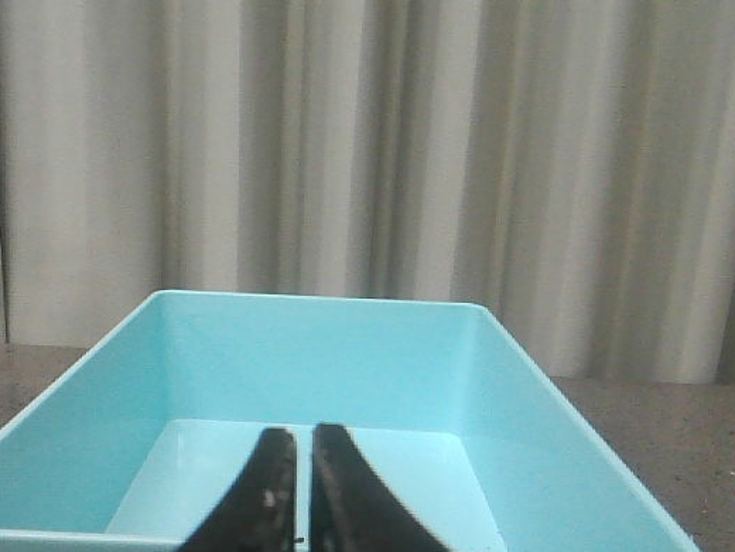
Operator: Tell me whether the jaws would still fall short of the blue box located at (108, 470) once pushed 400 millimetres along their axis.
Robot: nope
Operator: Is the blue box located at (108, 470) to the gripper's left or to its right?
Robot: left
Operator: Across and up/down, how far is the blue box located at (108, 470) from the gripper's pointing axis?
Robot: 104 millimetres left and 146 millimetres down
